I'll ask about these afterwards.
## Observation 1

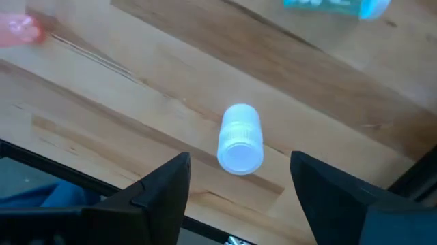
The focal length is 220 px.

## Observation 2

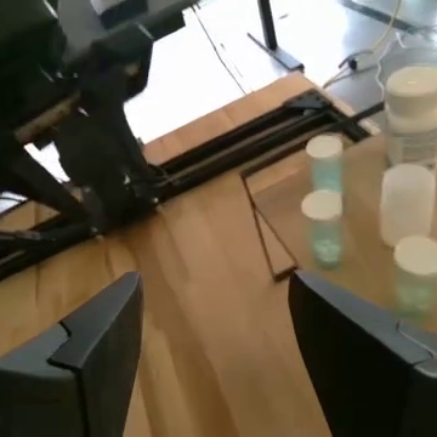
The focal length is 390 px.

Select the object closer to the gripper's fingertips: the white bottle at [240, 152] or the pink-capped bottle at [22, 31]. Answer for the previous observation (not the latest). The white bottle
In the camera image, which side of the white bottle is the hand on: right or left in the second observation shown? Left
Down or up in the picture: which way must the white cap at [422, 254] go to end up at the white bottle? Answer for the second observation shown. Up
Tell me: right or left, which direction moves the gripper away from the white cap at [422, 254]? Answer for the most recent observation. Left
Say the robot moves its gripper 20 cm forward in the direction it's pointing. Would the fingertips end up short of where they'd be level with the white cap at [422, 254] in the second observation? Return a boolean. False
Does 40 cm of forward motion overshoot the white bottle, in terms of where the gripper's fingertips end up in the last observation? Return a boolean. True
